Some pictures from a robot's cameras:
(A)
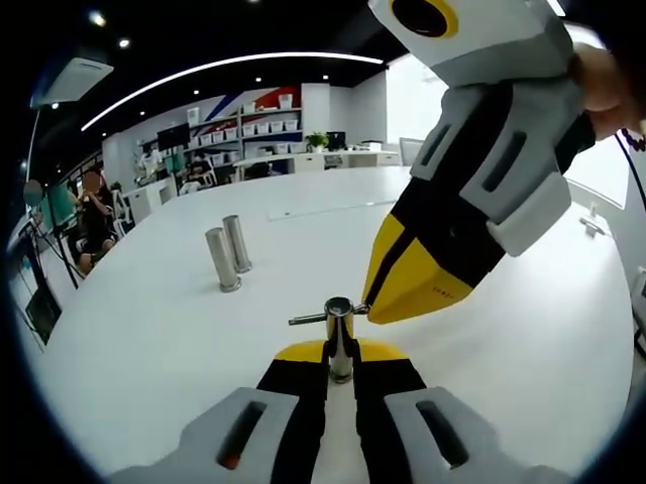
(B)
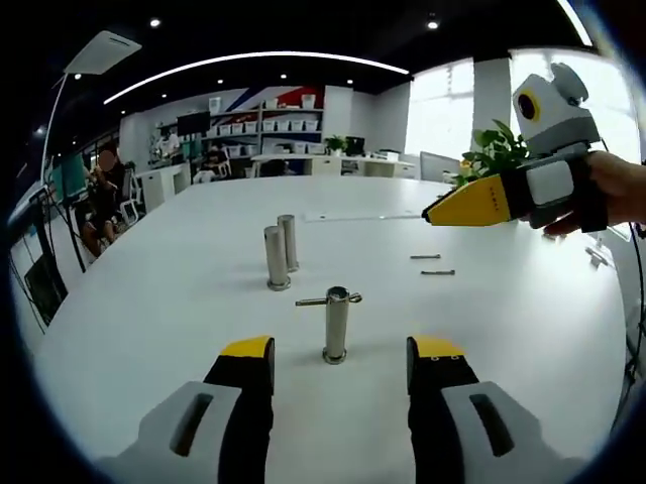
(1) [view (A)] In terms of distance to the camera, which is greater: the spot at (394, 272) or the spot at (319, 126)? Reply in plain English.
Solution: Seen from the camera, of the spot at (394, 272) and the spot at (319, 126) the further one is the spot at (319, 126).
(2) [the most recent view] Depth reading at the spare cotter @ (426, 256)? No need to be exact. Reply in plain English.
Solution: The photo places the spare cotter @ (426, 256) at a depth of 30 centimetres.
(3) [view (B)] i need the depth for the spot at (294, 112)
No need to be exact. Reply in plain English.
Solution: The photo places the spot at (294, 112) at a depth of 457 centimetres.
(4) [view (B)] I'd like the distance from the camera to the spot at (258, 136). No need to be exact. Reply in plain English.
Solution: The range from the camera to the spot at (258, 136) is 445 centimetres.
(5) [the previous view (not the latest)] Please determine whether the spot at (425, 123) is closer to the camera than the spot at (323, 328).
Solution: nope
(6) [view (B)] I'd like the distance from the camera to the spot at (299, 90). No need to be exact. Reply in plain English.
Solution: The scene depth at the spot at (299, 90) is 452 centimetres.
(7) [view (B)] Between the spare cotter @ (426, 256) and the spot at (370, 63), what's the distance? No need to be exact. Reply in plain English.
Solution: As the crow flies, the spare cotter @ (426, 256) to the spot at (370, 63) is 438 centimetres.
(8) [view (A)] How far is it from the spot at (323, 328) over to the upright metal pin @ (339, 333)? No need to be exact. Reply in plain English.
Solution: distance from the spot at (323, 328) to the upright metal pin @ (339, 333) is roughly 7 centimetres
